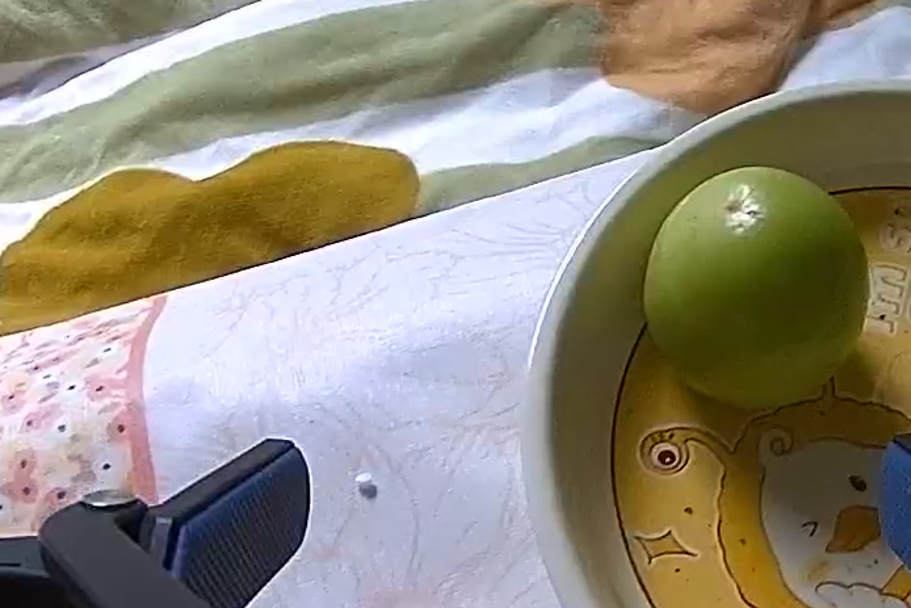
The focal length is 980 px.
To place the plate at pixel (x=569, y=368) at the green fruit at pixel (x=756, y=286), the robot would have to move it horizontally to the right in the image.
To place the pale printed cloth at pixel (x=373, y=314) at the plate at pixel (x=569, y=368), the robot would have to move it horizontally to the right in the image.
